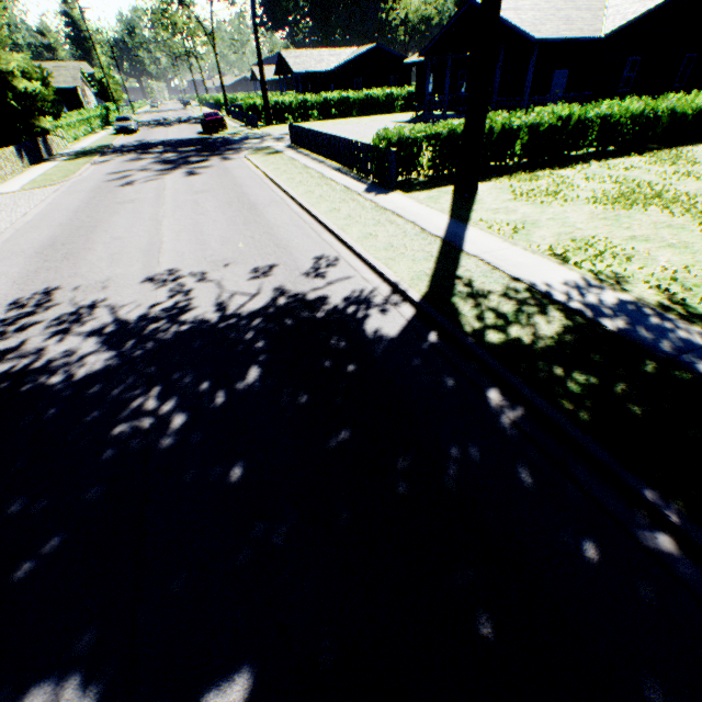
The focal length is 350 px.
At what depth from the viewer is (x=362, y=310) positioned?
6.29 m

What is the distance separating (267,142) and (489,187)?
782 inches

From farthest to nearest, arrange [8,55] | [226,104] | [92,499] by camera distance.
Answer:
1. [226,104]
2. [8,55]
3. [92,499]

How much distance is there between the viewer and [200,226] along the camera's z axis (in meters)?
10.7

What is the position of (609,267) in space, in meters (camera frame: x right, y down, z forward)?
(5.23, -1.70, 7.11)

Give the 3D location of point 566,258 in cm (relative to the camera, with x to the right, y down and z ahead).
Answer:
(462, -199, 753)

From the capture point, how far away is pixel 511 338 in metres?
5.23

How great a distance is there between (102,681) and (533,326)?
240 inches

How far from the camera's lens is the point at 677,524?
3.02 metres

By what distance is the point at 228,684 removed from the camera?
7.93ft

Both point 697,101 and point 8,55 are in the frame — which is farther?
point 8,55

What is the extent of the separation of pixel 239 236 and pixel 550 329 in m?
8.10

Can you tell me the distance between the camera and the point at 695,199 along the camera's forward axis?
34.0 ft

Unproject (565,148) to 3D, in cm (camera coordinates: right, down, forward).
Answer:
(971, -916, 1589)

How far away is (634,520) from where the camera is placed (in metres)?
3.17

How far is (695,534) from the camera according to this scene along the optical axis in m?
2.94

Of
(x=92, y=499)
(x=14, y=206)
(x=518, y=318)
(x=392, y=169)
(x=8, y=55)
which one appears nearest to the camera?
(x=92, y=499)

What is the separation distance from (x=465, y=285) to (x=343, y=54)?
2080 inches

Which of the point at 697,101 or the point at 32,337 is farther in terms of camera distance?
the point at 697,101

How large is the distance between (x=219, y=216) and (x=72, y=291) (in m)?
5.24

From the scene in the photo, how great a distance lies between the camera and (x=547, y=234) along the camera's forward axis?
874cm

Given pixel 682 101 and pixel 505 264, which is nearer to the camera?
pixel 505 264

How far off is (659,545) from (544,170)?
15102 millimetres
